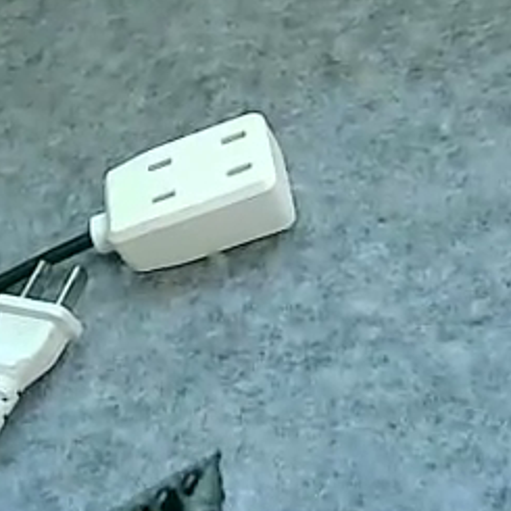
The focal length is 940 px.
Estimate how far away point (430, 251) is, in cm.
23.6
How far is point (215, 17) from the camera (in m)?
0.30
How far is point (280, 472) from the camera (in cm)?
21.6
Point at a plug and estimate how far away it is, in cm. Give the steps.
Location: (207, 192)
Endpoints: (89, 232), (284, 165)
Span in the image = √((284 − 89)² + (232 − 165)²) = 206 px
Actual span ≈ 5.6 cm
Depth = focal length × actual span ÷ span in the image = 940 × 5.6 ÷ 206 = 25.6 cm
